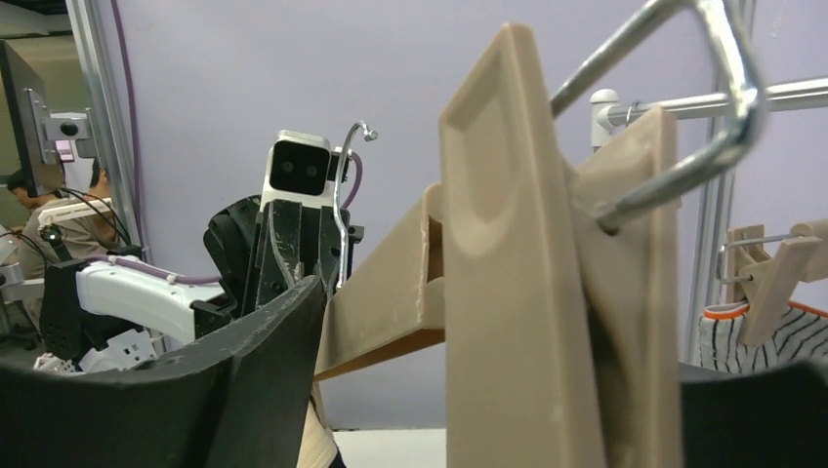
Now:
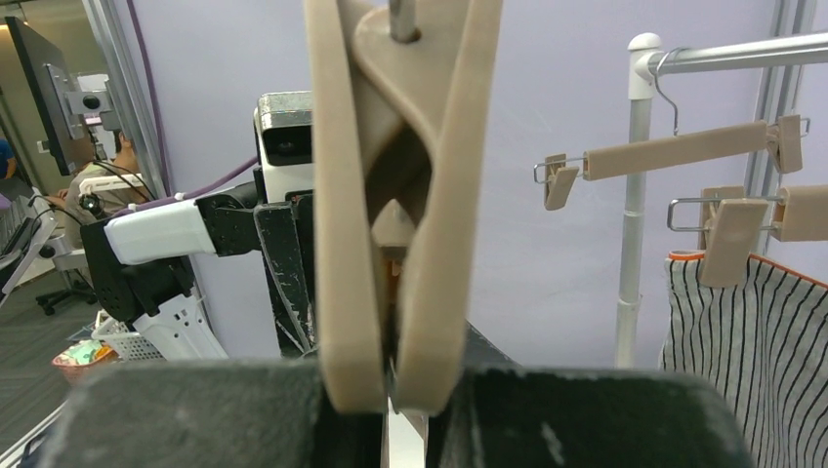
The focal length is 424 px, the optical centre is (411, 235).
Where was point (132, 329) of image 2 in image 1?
[78, 368]
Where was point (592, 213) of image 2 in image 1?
hidden
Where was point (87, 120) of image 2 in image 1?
[59, 148]
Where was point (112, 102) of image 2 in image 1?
[91, 131]
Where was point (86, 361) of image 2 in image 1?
hidden
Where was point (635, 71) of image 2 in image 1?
[597, 121]
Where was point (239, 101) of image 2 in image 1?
[221, 136]
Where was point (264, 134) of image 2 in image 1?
moved
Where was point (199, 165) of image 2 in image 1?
[174, 197]
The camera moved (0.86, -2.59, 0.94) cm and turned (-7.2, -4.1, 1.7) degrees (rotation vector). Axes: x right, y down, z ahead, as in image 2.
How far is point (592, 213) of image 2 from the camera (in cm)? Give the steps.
Same point in image 1: hidden, so can't triangulate
Depth ~ 71.9 cm
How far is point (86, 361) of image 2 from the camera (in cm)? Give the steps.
Same point in image 1: hidden, so can't triangulate
Depth ~ 211.5 cm
